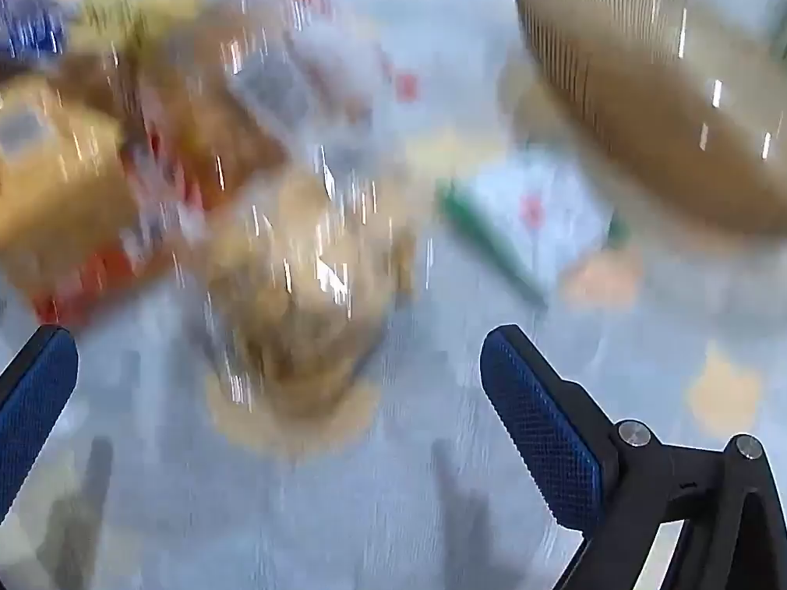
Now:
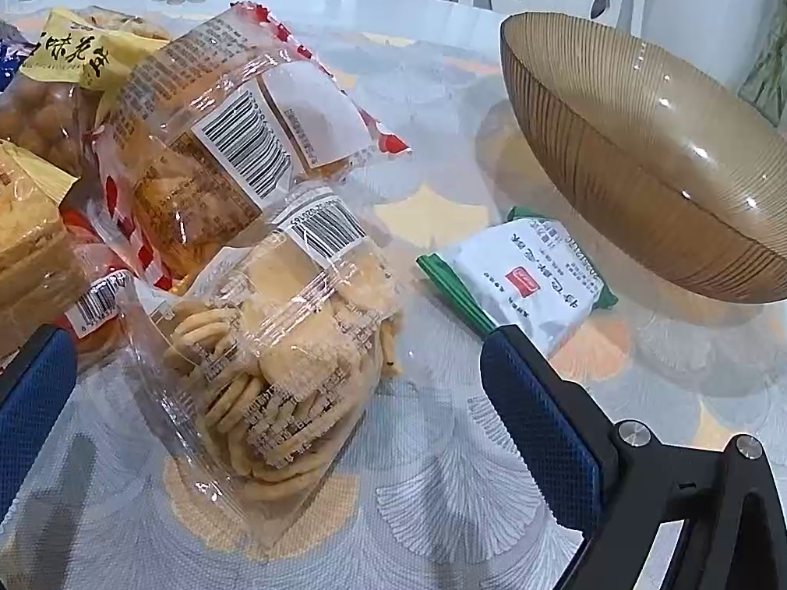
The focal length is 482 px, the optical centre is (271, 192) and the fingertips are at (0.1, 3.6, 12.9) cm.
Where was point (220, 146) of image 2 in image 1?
[251, 96]
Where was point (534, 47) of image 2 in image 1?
out of view
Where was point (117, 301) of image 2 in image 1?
[164, 231]
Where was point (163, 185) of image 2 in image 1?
[201, 131]
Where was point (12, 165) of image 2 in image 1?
[65, 113]
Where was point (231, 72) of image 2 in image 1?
[257, 31]
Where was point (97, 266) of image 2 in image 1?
[147, 202]
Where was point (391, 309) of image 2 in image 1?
[407, 238]
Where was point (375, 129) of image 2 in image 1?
[395, 76]
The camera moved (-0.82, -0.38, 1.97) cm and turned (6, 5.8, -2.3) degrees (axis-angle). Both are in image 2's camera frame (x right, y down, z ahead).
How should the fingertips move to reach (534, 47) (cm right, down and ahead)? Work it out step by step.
Match in image 1: out of view, so can't triangulate
Depth by eye ≈ 28.1 cm
Right of the camera ≈ 17.7 cm
Down from the camera ≈ -9.8 cm
Offset = (right, down, depth) − fingertips = (17.7, -9.8, 28.1) − (0.1, 3.6, 12.9) = (17.6, -13.4, 15.2) cm
Between the fingers? no
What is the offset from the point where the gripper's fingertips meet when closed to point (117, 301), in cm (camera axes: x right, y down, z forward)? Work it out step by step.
Match in image 1: (164, 231)
Lens distortion: too large to triangulate
Depth by eye ≈ 14.1 cm
Right of the camera ≈ -4.8 cm
Down from the camera ≈ 3.4 cm
Offset = (right, down, depth) − fingertips = (-4.8, 3.4, 14.1) − (0.1, 3.6, 12.9) = (-4.9, -0.2, 1.2) cm
Between the fingers? maybe
